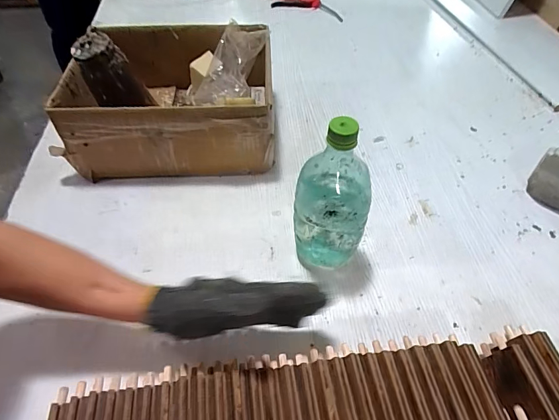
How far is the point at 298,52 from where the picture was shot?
0.890 meters

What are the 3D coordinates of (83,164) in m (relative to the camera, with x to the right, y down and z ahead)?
(-0.310, -0.071, 0.605)

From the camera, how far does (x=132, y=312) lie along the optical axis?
368 millimetres

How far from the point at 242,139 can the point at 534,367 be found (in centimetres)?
46.2

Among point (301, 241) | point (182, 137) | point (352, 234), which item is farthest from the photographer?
point (182, 137)

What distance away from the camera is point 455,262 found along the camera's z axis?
0.510m

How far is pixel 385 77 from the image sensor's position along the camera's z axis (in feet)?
2.741

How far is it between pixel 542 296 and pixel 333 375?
1.023 feet

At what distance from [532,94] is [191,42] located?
27.68 inches

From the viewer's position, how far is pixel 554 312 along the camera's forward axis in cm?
46.4

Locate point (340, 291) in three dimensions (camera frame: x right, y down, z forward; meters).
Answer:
(0.081, 0.108, 0.487)

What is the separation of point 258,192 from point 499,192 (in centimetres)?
38.6

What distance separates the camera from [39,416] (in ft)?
1.268

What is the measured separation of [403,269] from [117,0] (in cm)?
111.7

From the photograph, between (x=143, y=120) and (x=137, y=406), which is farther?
(x=143, y=120)

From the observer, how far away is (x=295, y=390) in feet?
1.160

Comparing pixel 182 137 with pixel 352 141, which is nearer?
pixel 352 141

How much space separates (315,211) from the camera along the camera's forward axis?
43.7 centimetres

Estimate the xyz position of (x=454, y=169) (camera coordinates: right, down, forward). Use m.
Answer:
(0.295, -0.067, 0.635)

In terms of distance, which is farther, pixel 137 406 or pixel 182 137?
pixel 182 137

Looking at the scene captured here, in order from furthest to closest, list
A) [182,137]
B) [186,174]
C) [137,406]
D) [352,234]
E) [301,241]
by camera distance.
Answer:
[186,174], [182,137], [301,241], [352,234], [137,406]

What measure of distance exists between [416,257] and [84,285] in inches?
16.25

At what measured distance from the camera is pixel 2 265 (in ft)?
1.149
